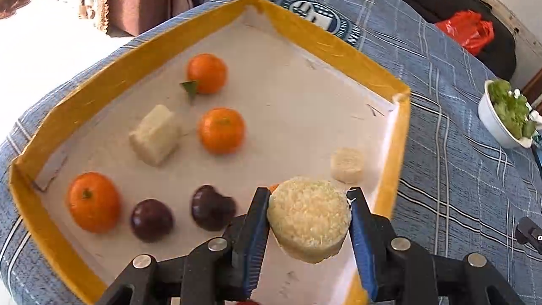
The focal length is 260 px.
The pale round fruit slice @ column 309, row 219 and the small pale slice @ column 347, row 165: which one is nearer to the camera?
pale round fruit slice

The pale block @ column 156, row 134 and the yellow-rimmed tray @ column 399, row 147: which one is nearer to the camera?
pale block

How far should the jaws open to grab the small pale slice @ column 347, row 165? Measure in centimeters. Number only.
2.9

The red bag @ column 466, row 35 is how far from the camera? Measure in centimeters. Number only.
95.6

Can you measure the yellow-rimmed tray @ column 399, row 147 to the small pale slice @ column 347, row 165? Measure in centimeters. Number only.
5.0

